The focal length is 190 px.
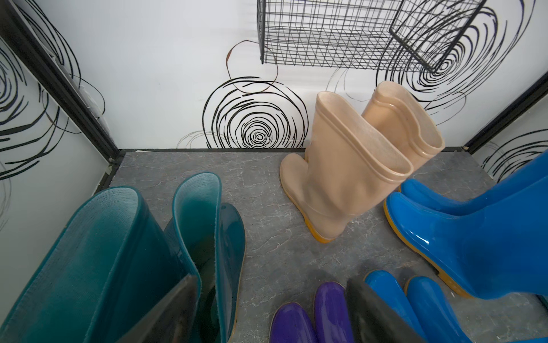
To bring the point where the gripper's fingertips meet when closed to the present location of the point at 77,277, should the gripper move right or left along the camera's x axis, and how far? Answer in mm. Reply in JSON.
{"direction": "left", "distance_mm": 151}

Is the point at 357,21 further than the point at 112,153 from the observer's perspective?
No

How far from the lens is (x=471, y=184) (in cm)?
57.9

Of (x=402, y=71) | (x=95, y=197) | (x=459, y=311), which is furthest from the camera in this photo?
(x=402, y=71)

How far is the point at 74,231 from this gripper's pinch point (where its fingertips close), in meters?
0.166

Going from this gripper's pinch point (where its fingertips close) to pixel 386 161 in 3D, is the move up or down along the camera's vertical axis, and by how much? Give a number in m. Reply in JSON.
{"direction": "up", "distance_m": 0.064}

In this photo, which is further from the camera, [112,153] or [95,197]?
[112,153]

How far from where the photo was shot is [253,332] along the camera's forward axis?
1.095ft

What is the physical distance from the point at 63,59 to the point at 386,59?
72.7cm

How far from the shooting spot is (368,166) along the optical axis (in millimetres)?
240

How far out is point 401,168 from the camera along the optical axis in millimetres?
224

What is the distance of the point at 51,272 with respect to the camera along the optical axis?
134mm

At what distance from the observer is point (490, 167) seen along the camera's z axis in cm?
65.4

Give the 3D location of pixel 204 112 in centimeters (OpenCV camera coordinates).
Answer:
(-18.5, -15.8, 52.6)

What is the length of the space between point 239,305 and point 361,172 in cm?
30.8

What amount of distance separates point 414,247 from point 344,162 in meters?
0.294

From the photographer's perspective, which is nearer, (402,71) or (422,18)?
(422,18)

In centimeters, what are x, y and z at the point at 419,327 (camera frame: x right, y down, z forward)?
(24.9, 24.2, 32.1)

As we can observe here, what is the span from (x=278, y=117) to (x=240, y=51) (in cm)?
19.3

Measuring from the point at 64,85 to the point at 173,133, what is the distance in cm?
22.7

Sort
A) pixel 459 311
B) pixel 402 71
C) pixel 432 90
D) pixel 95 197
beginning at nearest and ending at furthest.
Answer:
pixel 95 197, pixel 459 311, pixel 402 71, pixel 432 90

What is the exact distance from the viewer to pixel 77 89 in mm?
455

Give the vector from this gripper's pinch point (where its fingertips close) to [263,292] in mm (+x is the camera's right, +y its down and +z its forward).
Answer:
(-16, 164, 275)

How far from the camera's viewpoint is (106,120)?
0.518 m

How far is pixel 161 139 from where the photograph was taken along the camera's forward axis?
1.881 ft

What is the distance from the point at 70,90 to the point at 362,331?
25.11 inches

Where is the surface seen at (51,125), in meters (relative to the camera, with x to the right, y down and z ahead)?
(-0.473, -0.097, 0.410)
